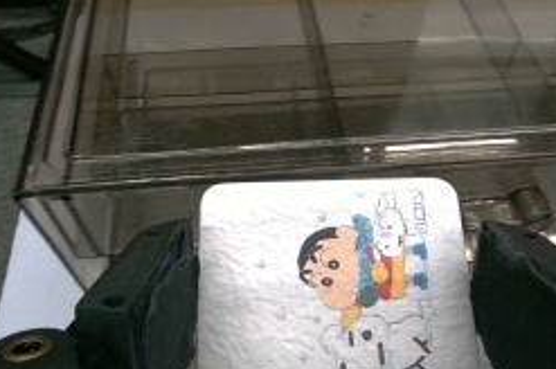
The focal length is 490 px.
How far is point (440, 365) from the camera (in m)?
0.093
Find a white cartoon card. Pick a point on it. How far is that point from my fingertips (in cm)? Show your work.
Where the fingertips would meet: pixel (345, 284), depth ≈ 11.4 cm
White cartoon card: pixel (338, 320), depth ≈ 9.4 cm
Ahead = object depth − fingertip depth = 9.4 − 11.4 = -2.0 cm
Right of the fingertips ≈ -0.3 cm
Down from the fingertips ≈ 0.6 cm
Distance = √(ahead² + right² + down²) = √((-2.0)² + (-0.3)² + 0.6²) = 2.1 cm
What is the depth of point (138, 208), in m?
0.124
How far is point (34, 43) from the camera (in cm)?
129.9
